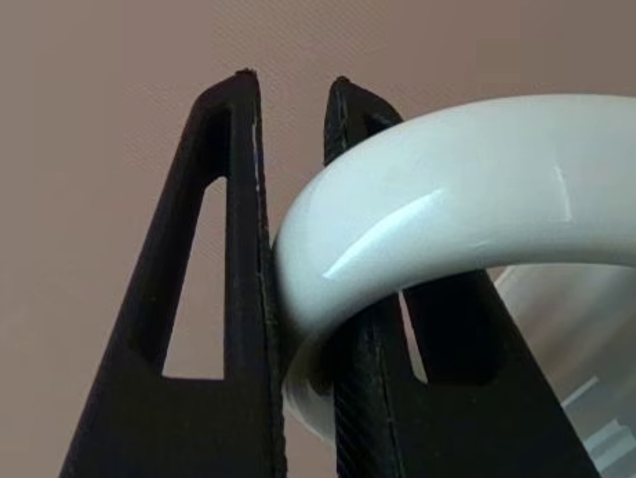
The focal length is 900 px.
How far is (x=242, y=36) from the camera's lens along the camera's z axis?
0.862 ft

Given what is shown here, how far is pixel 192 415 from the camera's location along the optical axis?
0.08 m

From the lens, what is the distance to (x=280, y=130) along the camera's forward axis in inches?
11.04

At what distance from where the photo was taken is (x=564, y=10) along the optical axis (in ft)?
0.88

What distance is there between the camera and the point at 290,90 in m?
0.27

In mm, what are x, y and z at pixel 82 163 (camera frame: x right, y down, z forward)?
(-74, -24, 275)

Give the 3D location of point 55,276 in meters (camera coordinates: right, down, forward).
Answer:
(-0.087, 0.012, 0.292)

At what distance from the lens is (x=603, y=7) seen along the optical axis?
0.27 meters

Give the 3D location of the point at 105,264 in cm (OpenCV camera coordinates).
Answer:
(-7.0, 0.8, 29.2)

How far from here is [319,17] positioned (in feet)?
0.86

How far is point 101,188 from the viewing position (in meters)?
0.28

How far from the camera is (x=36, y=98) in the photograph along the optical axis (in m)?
0.26
